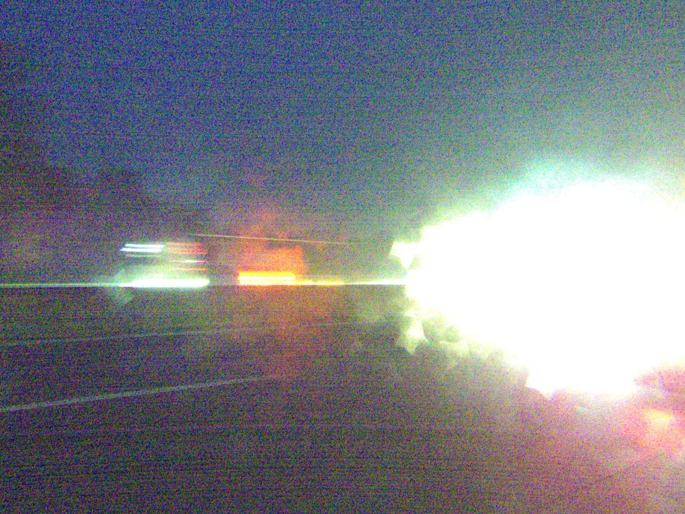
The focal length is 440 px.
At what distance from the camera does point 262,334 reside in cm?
842

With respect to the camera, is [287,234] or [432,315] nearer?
[432,315]

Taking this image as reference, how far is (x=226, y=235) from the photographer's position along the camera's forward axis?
30.8m

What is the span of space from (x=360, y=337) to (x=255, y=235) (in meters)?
24.5

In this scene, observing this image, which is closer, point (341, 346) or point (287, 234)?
point (341, 346)

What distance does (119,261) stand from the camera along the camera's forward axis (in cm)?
5352

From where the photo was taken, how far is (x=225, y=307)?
10327 mm

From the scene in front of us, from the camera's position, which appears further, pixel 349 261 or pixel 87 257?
pixel 87 257

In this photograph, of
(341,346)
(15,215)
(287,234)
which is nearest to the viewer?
(341,346)

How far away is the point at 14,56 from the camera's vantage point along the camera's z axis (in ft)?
4.68

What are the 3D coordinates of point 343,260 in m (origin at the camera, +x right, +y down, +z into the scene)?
(0.06, 0.33, 36.39)

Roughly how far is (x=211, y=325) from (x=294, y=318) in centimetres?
221

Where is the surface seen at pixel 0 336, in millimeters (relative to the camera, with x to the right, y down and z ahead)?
(-6208, 1387, 7647)

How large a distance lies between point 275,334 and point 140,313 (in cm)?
311

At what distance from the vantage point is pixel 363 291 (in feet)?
41.4

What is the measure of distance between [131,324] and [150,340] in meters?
1.76

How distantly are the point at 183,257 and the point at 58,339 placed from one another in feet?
72.9

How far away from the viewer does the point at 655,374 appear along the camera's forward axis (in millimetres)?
6419

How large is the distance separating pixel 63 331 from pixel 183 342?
2.70 meters

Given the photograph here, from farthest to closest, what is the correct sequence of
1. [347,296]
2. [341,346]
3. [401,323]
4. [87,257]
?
[87,257] → [347,296] → [401,323] → [341,346]

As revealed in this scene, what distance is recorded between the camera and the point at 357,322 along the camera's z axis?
10781mm

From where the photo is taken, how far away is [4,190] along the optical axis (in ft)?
129

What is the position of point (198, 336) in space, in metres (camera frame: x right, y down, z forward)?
(-2.73, 1.45, 8.16)
